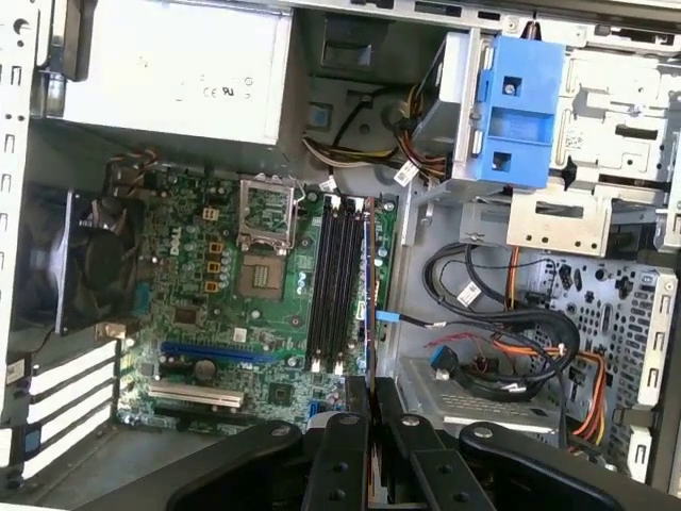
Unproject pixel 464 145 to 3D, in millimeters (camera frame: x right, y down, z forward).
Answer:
(71, -66, 243)

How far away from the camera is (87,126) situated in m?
0.257

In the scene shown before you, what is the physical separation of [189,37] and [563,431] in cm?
33.3

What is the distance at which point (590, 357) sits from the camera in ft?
0.989

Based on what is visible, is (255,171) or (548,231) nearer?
(548,231)

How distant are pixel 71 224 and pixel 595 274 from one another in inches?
14.43

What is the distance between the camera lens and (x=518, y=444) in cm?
10.0

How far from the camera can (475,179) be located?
0.814 ft

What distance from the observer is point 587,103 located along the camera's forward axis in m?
0.243

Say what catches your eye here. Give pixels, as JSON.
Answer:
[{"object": "ram", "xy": [368, 286]}]

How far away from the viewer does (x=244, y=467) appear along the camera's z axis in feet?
0.302

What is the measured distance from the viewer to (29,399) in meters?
0.284

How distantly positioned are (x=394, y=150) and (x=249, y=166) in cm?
13.0

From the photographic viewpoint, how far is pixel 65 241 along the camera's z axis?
0.252 m

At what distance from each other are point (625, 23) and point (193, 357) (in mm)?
412

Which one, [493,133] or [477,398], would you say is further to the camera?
[477,398]

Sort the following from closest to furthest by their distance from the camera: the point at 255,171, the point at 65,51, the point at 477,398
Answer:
the point at 65,51
the point at 477,398
the point at 255,171

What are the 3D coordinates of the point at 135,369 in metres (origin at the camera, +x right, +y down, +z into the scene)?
(-0.197, 0.106, 0.401)
